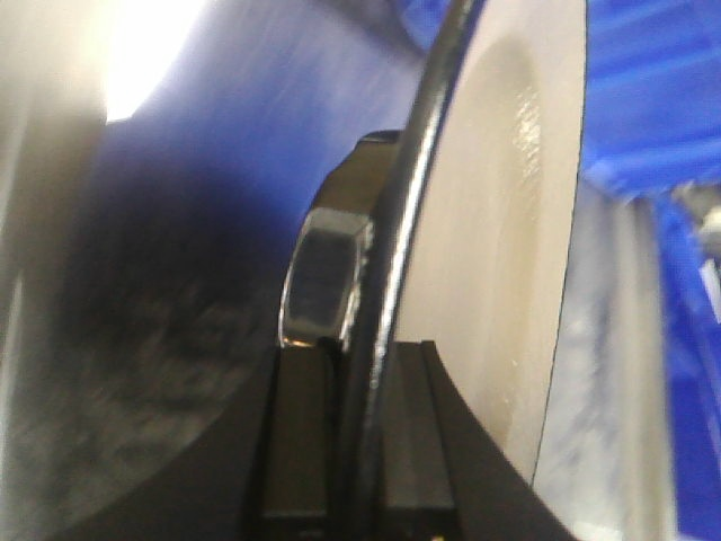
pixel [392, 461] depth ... 0.08 meters
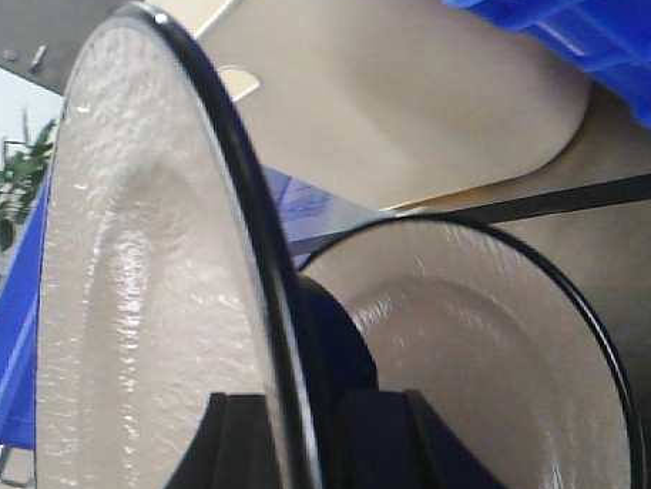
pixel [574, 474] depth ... 0.27 meters
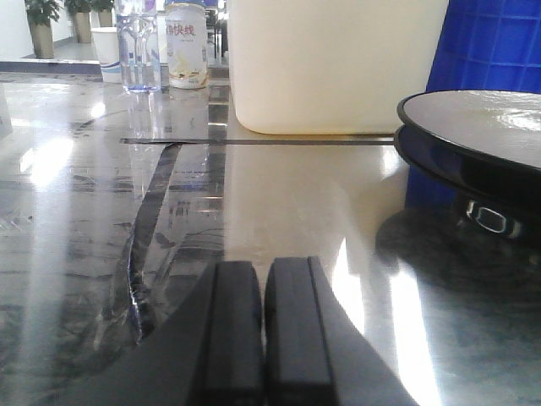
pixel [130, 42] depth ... 0.62 meters
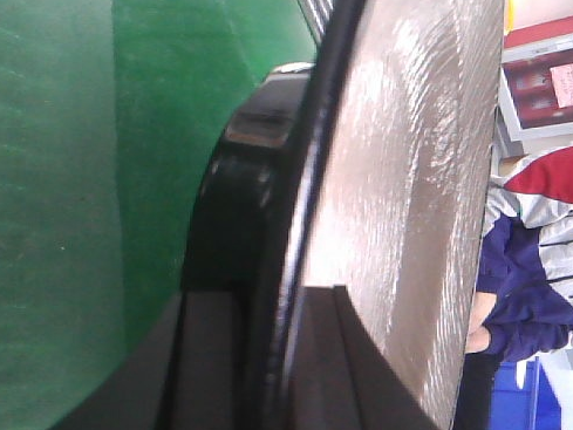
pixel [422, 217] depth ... 0.24 meters
